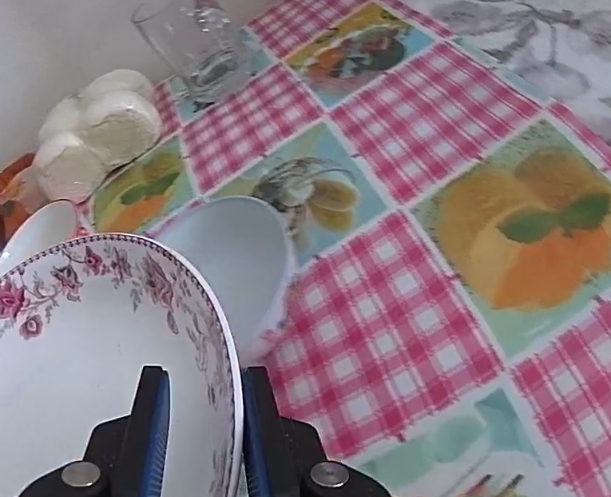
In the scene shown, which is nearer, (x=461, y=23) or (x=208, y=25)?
(x=461, y=23)

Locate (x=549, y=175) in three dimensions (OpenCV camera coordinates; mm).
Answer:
(149, -43, 268)

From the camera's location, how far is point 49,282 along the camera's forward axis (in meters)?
0.181

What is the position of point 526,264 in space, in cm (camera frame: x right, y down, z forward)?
(12.1, 0.8, 24.8)

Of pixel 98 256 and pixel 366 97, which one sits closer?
pixel 98 256

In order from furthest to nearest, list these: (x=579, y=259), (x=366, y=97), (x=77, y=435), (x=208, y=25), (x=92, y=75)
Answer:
(x=92, y=75)
(x=208, y=25)
(x=366, y=97)
(x=579, y=259)
(x=77, y=435)

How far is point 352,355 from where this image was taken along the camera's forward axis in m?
0.265

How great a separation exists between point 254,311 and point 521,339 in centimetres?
14.8

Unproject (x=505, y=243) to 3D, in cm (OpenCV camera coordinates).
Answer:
(11.3, -0.3, 26.0)

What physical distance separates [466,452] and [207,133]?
355mm

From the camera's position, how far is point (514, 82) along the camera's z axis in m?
0.319

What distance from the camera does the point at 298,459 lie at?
8.5cm

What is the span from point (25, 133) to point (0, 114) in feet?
0.153

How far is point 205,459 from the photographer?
12.1 centimetres

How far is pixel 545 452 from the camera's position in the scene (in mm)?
192

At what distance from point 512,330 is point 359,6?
0.369 metres

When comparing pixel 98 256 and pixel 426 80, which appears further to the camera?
pixel 426 80

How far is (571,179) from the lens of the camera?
260mm

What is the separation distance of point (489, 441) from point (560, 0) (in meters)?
0.354

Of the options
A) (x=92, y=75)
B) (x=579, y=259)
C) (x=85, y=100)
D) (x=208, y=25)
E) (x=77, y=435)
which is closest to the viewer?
(x=77, y=435)

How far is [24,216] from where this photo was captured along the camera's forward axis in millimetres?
489

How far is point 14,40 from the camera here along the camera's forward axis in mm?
494

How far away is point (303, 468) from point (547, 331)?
0.187m
